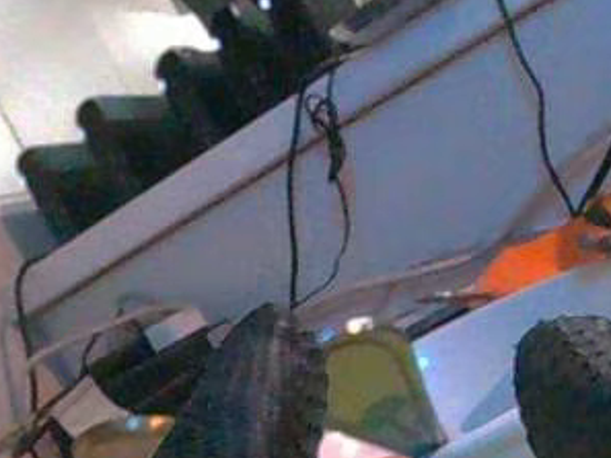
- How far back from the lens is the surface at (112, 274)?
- The surface at (112, 274) sits about 0.773 m away.
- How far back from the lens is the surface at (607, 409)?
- The surface at (607, 409) sits about 0.075 m away.
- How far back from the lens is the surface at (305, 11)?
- The surface at (305, 11) sits about 0.687 m away.
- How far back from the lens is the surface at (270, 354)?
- The surface at (270, 354) sits about 0.090 m away.
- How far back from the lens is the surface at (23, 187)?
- The surface at (23, 187) sits about 0.923 m away.
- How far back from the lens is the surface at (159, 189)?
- The surface at (159, 189) sits about 0.716 m away.
